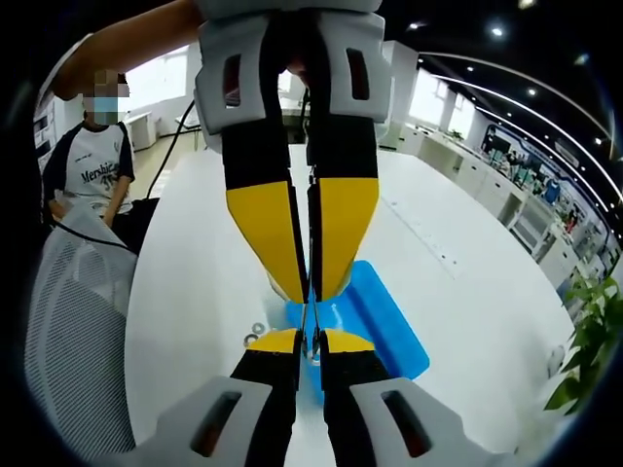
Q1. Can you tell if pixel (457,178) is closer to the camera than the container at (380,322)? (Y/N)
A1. N

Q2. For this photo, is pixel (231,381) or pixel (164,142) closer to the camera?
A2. pixel (231,381)

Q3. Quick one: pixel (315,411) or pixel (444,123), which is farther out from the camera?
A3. pixel (444,123)

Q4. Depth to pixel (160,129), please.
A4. approx. 3.03 m

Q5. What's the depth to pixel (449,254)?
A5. approx. 0.40 m

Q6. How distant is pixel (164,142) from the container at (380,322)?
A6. approx. 4.70 m

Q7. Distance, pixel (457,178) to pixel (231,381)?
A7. approx. 2.91 m

